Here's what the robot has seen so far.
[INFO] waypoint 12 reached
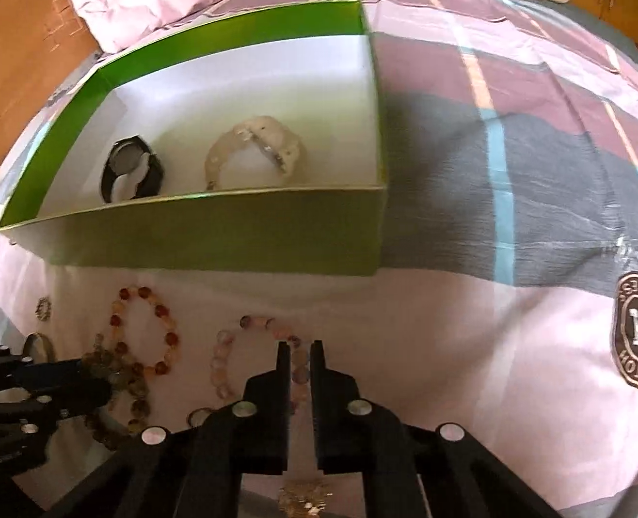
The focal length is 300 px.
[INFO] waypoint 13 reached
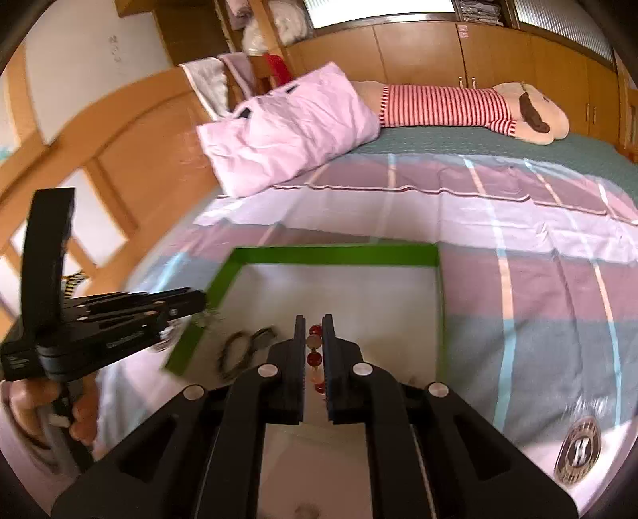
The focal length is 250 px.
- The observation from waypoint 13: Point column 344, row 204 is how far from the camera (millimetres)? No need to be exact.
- ~487 millimetres
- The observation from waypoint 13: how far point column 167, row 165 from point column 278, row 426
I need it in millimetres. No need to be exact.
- ~671 millimetres
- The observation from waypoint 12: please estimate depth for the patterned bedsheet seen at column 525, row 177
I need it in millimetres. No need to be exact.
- ~164 millimetres
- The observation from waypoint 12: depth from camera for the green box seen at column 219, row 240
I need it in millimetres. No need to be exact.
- ~128 millimetres
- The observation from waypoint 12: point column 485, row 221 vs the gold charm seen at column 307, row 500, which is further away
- point column 485, row 221
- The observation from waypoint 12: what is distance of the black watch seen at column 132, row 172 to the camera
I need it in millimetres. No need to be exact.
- ~215 millimetres
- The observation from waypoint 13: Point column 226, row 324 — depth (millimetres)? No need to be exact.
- ~327 millimetres
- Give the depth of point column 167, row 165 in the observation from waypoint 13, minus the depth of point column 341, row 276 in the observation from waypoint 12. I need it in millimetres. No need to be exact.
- 405 millimetres
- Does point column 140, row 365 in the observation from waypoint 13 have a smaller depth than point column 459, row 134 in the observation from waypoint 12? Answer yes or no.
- no
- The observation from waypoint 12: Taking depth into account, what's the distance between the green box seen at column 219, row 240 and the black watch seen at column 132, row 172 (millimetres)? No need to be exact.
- ~161 millimetres
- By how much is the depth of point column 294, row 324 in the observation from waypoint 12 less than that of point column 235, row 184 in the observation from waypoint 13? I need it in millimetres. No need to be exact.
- 470 millimetres
